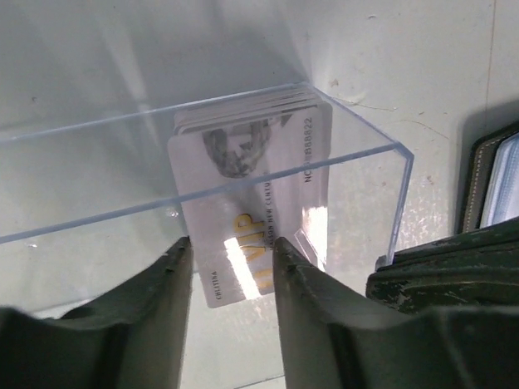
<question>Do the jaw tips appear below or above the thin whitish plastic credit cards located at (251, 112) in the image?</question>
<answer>below</answer>
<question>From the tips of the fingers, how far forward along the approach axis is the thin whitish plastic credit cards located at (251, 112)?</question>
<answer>2.3 cm</answer>
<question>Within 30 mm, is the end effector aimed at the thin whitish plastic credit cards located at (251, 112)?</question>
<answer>no</answer>
